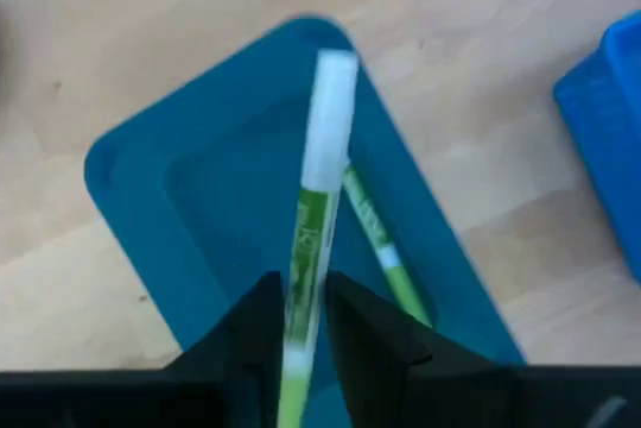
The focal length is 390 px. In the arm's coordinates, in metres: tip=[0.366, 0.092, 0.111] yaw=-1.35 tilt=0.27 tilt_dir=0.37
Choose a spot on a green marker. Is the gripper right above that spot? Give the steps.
Green marker: at (315, 203)
Going straight down, the gripper lands at: (299, 285)
Gap right in the picture: about 0.003 m
Gap up in the picture: about 0.024 m
Picture right, in the arm's axes = (cos(yaw), sin(yaw)) = (cos(-1.35), sin(-1.35)) = (0.219, -0.976)
Picture up, in the arm's axes = (-sin(yaw), cos(yaw)) = (0.976, 0.219)
Move = gap right * picture right + gap up * picture up = 0.003 * (0.219, -0.976) + 0.024 * (0.976, 0.219) = (0.024, 0.002) m
New position = tip + move = (0.366, 0.092) + (0.024, 0.002) = (0.390, 0.094) m
Distance to move = sqrt(0.024^2 + 0.002^2) = 0.024 m
Lined up (within 0.02 m)? 0.024 >= 0.02, so no
